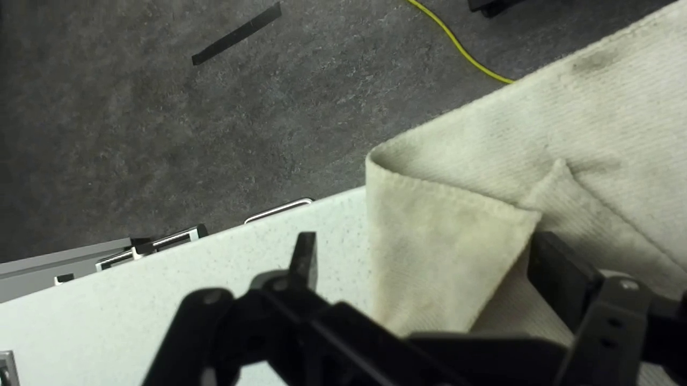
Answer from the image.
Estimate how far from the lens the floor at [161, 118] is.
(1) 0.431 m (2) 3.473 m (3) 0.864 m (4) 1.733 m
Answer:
4
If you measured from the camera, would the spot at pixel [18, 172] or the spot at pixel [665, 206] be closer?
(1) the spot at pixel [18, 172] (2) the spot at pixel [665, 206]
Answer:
2
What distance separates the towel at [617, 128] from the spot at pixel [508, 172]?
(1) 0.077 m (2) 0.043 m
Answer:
2
